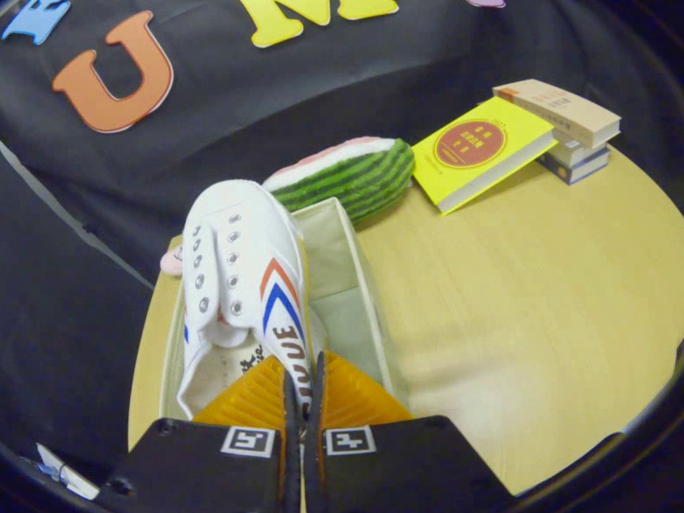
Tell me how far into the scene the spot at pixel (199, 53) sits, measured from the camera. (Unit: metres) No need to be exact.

0.35m

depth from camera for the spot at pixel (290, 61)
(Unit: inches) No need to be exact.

16in

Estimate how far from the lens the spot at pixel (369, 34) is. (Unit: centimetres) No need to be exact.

38cm

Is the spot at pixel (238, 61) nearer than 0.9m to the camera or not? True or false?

true

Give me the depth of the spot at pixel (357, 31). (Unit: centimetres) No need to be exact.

38cm

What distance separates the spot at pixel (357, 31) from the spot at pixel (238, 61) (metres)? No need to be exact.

0.25m

